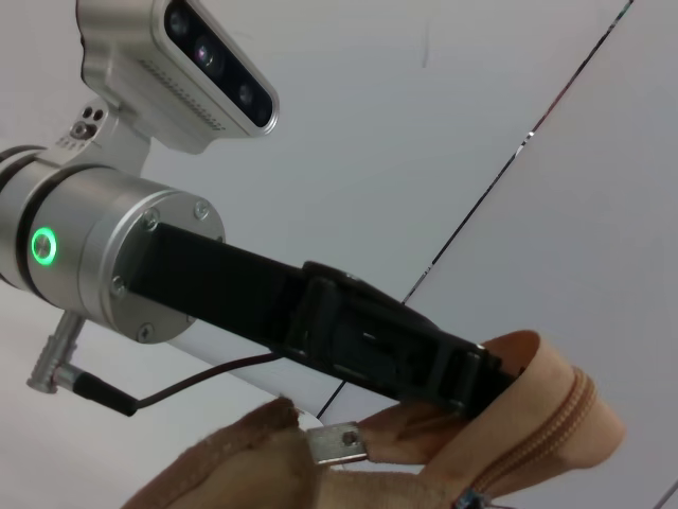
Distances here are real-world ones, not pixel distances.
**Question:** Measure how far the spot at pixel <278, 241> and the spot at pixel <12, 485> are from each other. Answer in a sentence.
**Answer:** The distance from the spot at pixel <278, 241> to the spot at pixel <12, 485> is 37.8 centimetres.

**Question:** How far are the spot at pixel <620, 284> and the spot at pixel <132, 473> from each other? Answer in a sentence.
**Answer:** The distance of the spot at pixel <620, 284> from the spot at pixel <132, 473> is about 48.4 centimetres.

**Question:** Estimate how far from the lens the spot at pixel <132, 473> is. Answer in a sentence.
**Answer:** In this image, the depth of the spot at pixel <132, 473> is roughly 54.6 centimetres.

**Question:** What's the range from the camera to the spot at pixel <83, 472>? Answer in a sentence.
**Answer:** From where the picture was taken, the spot at pixel <83, 472> is about 51.2 centimetres away.

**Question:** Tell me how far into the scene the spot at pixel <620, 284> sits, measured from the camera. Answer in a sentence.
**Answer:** The photo places the spot at pixel <620, 284> at a depth of 63.7 centimetres.

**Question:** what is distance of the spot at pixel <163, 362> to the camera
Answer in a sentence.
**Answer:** The camera sees the spot at pixel <163, 362> at a depth of 72.8 centimetres.

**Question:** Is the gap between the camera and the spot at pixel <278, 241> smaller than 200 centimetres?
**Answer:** yes

